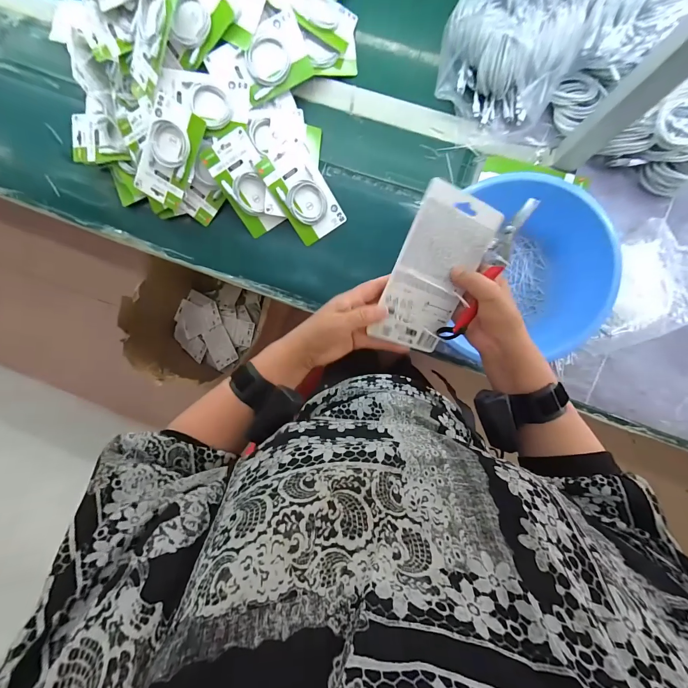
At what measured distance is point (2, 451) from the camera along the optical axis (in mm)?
1456

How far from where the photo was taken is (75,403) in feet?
5.977

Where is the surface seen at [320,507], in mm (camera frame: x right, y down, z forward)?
(-15, 106, 209)

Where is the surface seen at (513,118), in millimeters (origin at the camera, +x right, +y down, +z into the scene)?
(321, -425, 609)

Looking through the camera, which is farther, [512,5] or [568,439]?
[512,5]

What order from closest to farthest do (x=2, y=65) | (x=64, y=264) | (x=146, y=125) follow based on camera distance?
(x=146, y=125) < (x=2, y=65) < (x=64, y=264)

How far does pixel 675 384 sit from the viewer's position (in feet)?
1.992

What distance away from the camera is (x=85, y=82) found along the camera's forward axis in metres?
0.607

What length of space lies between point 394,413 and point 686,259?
0.660 metres

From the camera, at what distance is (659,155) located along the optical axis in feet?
1.771

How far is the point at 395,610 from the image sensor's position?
0.166m

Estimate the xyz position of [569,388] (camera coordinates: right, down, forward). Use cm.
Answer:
(44.8, 8.9, 64.0)

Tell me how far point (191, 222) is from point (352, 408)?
62.3 cm

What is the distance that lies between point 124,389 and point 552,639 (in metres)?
2.550

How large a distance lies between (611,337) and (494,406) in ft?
1.387

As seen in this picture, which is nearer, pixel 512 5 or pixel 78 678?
pixel 78 678

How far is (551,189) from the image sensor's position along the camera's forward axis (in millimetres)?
529

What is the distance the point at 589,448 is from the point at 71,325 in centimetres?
264.3

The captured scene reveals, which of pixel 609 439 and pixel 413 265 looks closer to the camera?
pixel 413 265

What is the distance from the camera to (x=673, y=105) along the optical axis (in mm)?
500

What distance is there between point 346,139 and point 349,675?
2.533 ft

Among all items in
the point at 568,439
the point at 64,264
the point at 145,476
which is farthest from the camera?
the point at 64,264

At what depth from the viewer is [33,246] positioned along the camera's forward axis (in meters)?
1.836
